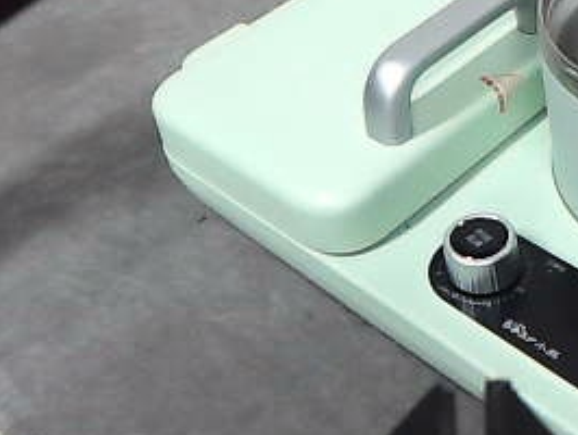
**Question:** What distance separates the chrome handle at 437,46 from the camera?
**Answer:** 450 mm

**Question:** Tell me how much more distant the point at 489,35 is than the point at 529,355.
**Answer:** 83 mm

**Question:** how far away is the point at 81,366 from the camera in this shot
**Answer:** 535 mm

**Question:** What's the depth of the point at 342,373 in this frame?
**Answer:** 487 mm

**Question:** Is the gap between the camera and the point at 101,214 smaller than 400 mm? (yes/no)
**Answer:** No

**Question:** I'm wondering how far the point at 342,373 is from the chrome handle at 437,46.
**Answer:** 166 mm

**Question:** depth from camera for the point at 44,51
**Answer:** 772 mm

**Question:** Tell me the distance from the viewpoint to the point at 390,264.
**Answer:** 453 mm

